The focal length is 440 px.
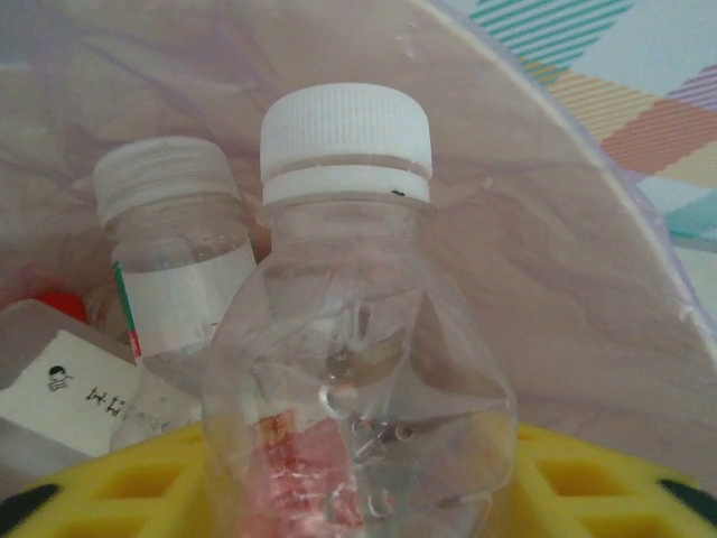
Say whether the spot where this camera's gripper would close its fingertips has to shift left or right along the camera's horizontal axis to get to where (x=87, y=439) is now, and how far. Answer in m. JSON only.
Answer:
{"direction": "left", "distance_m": 0.085}

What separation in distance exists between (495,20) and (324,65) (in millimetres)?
210

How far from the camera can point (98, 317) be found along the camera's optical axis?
244mm

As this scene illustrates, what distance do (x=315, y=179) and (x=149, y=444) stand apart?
5.4 cm

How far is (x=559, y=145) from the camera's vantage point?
9.8 centimetres

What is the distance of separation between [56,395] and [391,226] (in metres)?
0.130

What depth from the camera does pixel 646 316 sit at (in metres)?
0.095

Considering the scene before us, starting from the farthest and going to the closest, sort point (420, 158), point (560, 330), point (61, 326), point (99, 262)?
point (99, 262) → point (61, 326) → point (560, 330) → point (420, 158)

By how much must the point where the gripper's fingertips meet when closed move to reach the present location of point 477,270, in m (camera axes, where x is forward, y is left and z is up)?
(0.039, -0.037, 0.035)

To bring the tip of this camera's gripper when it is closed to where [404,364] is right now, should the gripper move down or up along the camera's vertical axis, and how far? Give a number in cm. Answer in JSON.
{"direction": "up", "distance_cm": 2.1}

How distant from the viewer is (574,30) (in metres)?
0.274

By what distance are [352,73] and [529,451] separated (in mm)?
94

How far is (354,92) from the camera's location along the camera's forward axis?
0.079 meters

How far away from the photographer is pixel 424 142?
0.084 m

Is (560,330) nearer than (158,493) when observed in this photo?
No

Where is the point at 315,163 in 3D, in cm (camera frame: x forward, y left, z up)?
(7.8, 0.6, 1.9)

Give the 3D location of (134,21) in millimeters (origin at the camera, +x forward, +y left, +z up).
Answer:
(109, 54, 62)

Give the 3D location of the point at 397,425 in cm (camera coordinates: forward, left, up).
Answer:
(6.2, -0.6, -2.2)

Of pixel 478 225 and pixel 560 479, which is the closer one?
pixel 560 479

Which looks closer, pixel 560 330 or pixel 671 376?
pixel 671 376

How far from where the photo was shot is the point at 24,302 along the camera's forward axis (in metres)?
0.157

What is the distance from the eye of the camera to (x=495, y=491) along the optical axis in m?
0.065

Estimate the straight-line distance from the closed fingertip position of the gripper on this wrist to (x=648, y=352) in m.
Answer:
0.066

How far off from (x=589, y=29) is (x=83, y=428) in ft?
1.110

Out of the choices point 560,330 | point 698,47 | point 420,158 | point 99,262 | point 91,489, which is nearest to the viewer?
point 91,489

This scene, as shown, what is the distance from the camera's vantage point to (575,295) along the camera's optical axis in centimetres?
10.9

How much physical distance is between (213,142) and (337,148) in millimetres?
85
